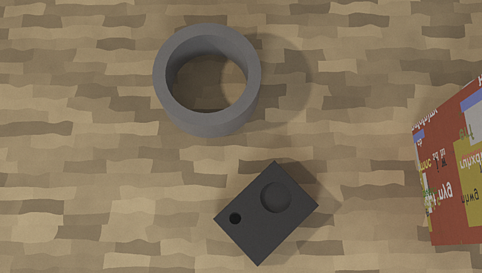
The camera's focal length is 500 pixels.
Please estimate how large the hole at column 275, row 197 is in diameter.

2.9 cm

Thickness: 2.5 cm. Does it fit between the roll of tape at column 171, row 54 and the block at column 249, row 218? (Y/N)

Y

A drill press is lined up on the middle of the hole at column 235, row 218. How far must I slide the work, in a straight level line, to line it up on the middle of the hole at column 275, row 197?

4.2 cm

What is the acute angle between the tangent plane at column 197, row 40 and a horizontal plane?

90 deg

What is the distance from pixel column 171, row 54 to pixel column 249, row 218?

16.6 cm

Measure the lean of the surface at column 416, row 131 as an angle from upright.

0 deg

